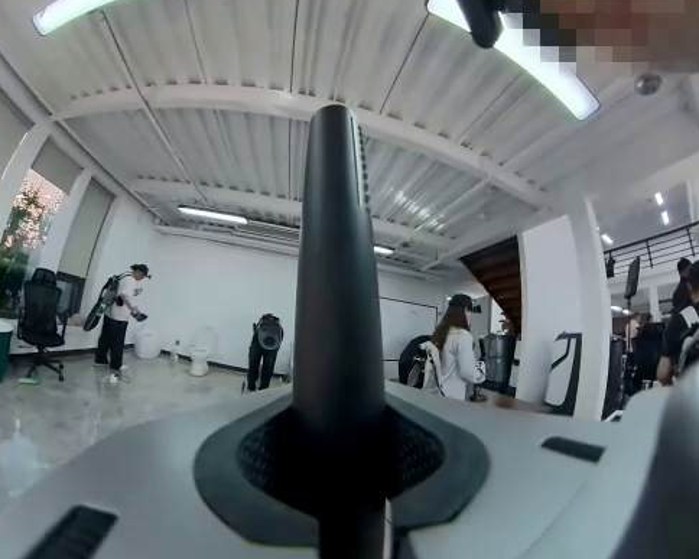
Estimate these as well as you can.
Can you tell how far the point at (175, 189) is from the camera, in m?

2.637

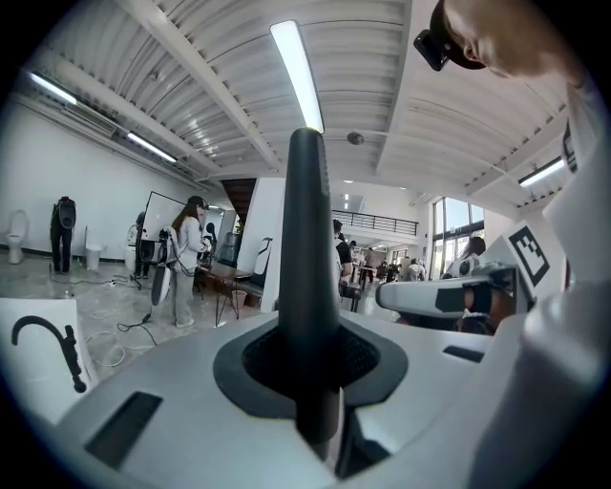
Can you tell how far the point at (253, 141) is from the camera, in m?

1.919

